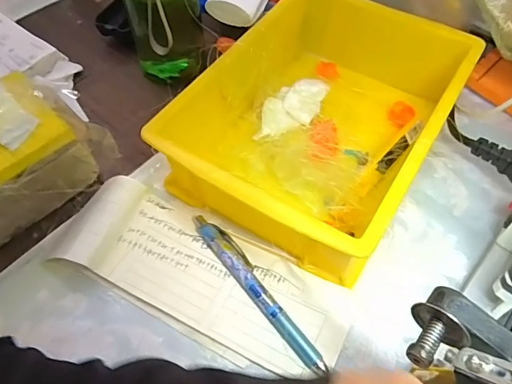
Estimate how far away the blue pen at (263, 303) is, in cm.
30.9
